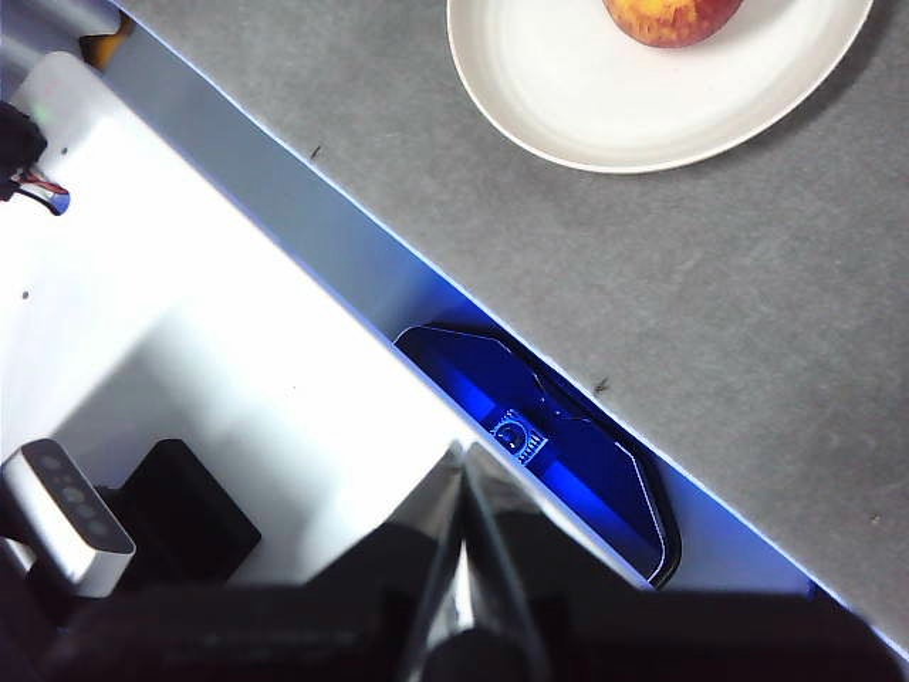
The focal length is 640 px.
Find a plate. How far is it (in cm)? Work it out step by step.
Position in the image: (588, 98)
Endpoints: (465, 86), (817, 86)
Size in pixels = 817 − 465 = 352 px
True size ≈ 16.6 cm
Distance from the camera = focal length × true size / size in pixels = 640 × 16.6 / 352 = 30.2 cm
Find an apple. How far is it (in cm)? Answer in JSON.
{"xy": [655, 22], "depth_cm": 28.4}
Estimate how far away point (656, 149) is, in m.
0.31
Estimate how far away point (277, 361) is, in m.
0.37
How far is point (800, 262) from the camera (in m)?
0.29
